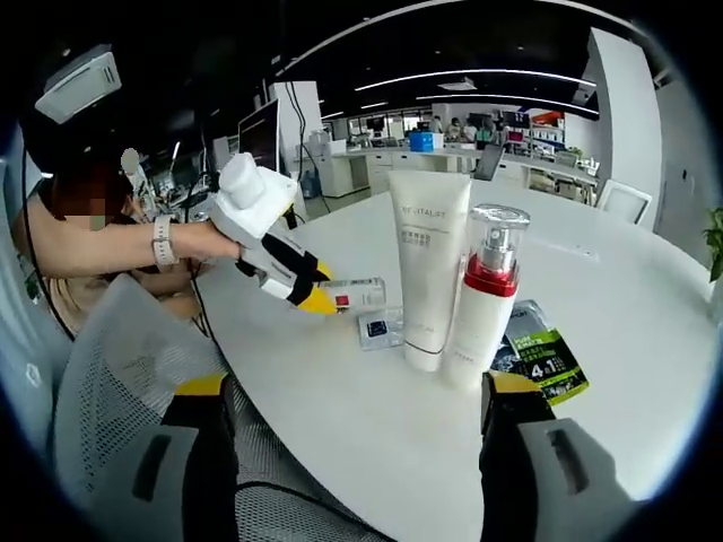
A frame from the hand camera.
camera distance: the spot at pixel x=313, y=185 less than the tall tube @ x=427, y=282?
no

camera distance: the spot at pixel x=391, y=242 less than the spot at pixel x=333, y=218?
yes

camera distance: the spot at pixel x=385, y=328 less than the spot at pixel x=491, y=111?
yes

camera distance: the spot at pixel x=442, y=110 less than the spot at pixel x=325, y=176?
no

